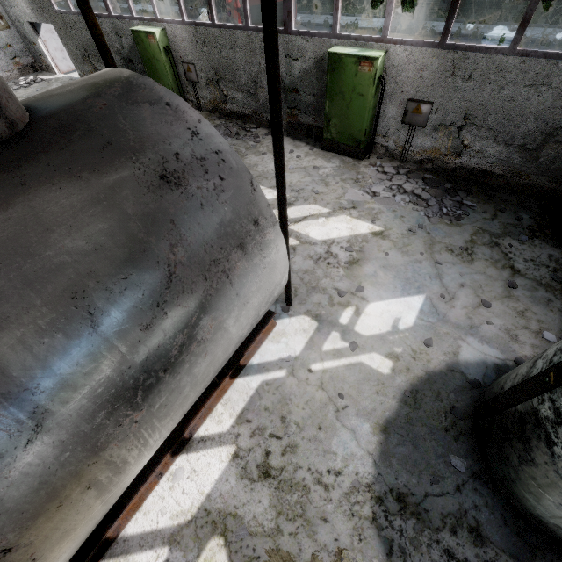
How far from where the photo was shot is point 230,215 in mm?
2629

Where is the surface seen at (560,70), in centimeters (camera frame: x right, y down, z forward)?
(536, -403, 538)

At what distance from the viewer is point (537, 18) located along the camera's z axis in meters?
16.1

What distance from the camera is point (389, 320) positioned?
16.7 ft

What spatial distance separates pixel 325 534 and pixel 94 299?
3.74 meters

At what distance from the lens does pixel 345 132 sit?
26.5 ft

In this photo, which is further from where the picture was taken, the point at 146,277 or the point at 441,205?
the point at 441,205

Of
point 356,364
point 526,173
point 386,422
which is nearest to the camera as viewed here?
point 386,422

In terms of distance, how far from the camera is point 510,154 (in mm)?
6688

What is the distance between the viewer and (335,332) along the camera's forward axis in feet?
16.4

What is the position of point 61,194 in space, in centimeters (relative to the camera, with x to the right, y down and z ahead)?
(-153, -60, 196)

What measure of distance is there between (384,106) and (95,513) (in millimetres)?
9415

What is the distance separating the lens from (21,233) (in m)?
1.79

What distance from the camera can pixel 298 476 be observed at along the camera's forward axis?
3756 millimetres

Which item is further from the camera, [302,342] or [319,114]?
[319,114]

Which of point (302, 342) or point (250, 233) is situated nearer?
point (250, 233)

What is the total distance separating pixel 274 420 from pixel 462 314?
3.78 metres

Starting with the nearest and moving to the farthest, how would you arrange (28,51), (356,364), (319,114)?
(356,364) < (319,114) < (28,51)

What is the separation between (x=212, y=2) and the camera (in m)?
8.23

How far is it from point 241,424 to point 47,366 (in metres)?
3.03

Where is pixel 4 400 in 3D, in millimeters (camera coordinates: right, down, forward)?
(-1613, 700, 1642)

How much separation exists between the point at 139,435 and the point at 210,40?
1124cm

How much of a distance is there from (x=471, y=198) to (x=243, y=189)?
22.3 feet
